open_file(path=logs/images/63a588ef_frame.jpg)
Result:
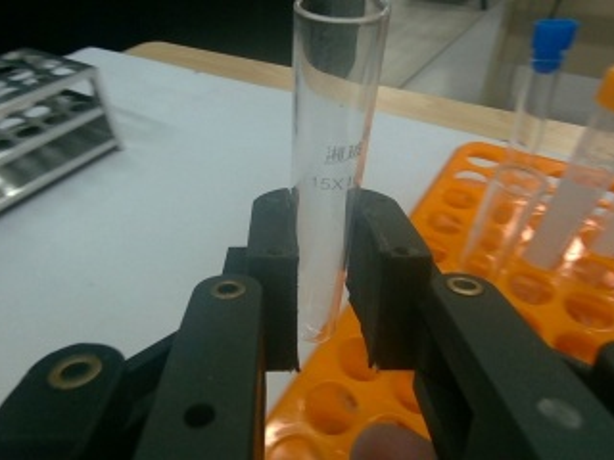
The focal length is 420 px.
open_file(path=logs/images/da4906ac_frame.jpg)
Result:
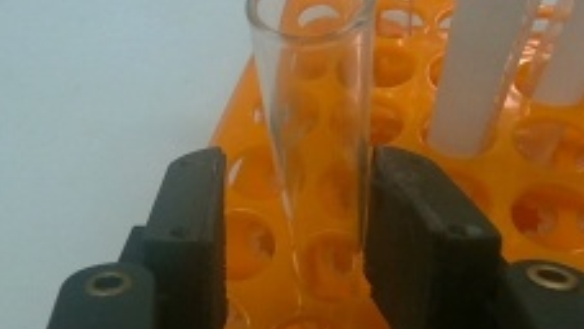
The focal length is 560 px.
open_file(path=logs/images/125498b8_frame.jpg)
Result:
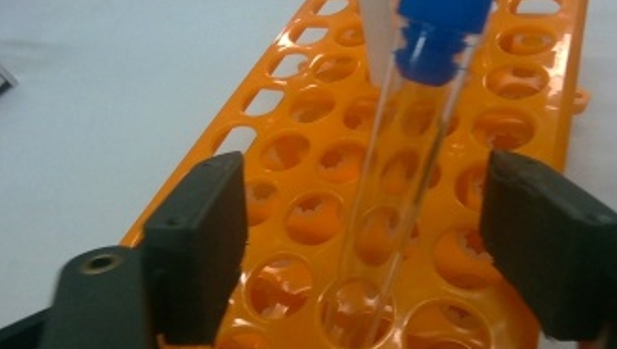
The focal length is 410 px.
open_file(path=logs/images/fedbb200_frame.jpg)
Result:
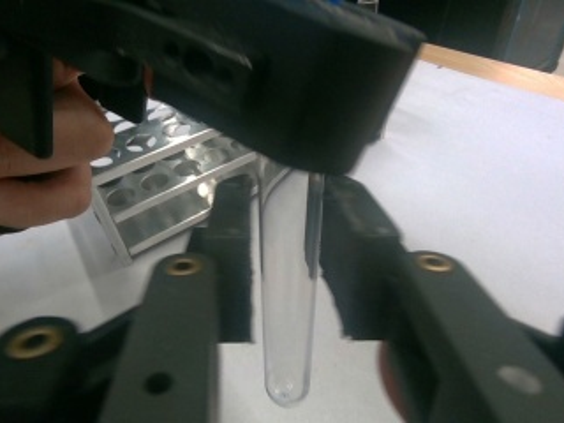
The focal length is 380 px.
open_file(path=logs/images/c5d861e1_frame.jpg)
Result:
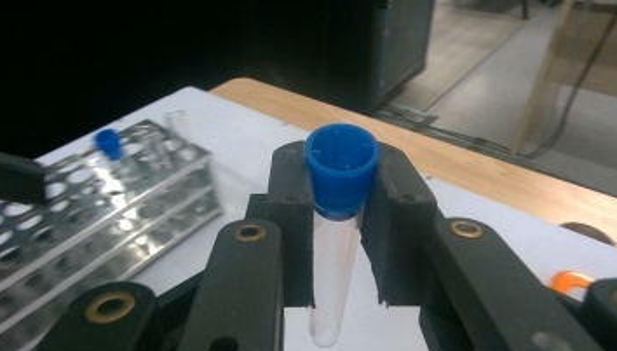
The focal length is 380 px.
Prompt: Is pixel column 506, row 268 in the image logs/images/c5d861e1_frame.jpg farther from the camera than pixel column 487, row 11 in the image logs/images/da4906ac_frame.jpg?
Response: no

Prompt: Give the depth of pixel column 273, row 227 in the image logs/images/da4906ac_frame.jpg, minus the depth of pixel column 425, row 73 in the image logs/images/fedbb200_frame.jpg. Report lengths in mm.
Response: -312 mm

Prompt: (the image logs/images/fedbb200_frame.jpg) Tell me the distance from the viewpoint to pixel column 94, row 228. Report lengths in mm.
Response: 281 mm

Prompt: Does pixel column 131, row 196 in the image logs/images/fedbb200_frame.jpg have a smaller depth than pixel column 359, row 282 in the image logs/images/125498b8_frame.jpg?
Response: no

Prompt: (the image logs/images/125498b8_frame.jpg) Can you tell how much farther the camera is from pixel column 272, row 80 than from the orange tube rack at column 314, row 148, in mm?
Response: 32 mm

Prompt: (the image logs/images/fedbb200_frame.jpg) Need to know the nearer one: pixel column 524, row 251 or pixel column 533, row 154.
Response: pixel column 524, row 251

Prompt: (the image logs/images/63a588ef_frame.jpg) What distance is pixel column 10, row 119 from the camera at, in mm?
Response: 298 mm

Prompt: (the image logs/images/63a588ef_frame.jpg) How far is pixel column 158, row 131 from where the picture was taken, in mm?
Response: 385 mm

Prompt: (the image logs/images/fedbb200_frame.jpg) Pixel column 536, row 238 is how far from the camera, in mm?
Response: 248 mm

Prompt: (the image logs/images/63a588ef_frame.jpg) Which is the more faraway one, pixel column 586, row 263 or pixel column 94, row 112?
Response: pixel column 94, row 112

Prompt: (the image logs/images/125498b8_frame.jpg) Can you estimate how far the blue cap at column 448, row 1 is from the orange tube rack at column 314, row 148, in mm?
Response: 76 mm

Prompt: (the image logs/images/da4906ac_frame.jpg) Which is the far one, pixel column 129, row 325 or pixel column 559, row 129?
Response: pixel column 559, row 129

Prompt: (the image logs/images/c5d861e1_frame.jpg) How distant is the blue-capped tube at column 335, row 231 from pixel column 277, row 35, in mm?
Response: 1453 mm

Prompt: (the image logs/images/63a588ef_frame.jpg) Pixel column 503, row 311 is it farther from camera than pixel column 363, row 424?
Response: no

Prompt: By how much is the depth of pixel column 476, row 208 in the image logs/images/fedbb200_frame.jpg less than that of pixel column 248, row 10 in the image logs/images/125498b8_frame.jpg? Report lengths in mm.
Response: 50 mm

